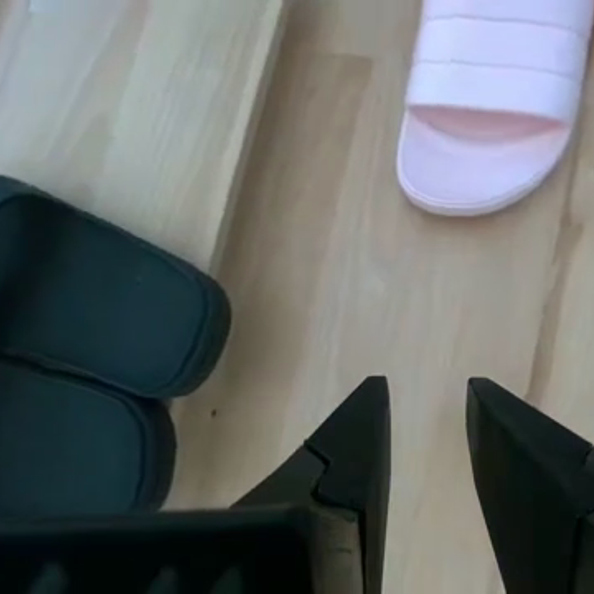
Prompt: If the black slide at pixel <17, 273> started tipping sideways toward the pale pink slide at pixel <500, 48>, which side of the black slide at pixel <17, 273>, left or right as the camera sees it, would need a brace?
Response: right

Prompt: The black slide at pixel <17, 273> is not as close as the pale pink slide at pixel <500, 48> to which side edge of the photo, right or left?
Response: right

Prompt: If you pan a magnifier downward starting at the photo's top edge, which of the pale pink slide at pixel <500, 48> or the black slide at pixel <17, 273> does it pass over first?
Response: the pale pink slide

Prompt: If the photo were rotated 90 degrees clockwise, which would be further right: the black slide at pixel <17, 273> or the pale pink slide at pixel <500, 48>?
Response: the pale pink slide

